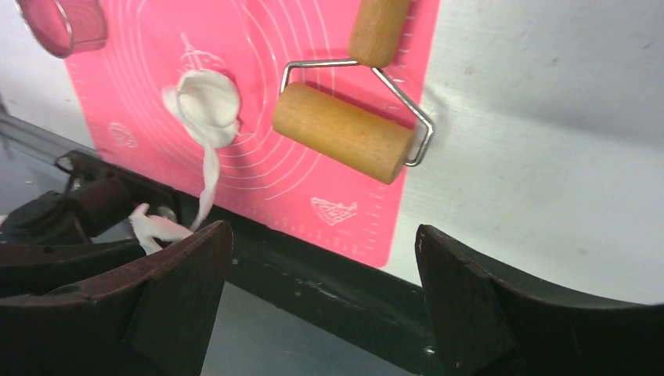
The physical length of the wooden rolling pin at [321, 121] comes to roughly 9 cm.
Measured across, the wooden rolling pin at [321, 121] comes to 4 cm.
